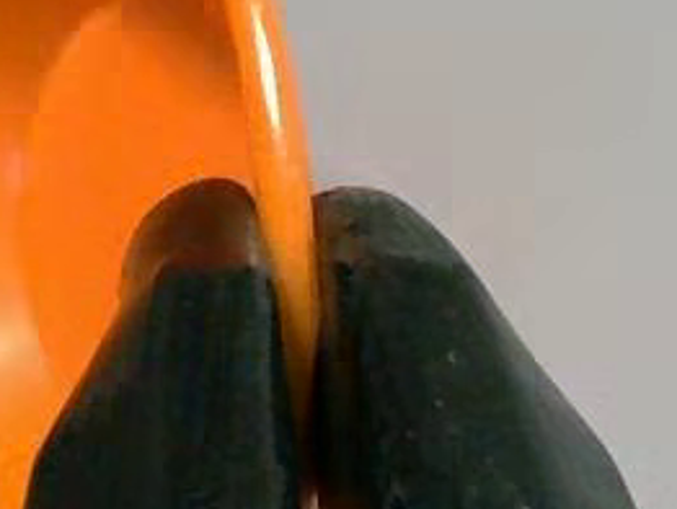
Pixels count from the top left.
> How long would a straight line from the surface at (x=272, y=324) to the surface at (x=321, y=388) be?
0.8 centimetres
> Is the surface at (x=272, y=324) more distant from the camera than 10 centimetres? (Y/N)
N
> Is the surface at (x=208, y=350) or the surface at (x=24, y=102) the nearer one?
the surface at (x=208, y=350)
> Which is nearer in depth, the surface at (x=321, y=388) or the surface at (x=42, y=231)?
the surface at (x=321, y=388)
> Taking depth into account, what's the distance between the surface at (x=249, y=1) and the surface at (x=96, y=58)?
9.8 centimetres
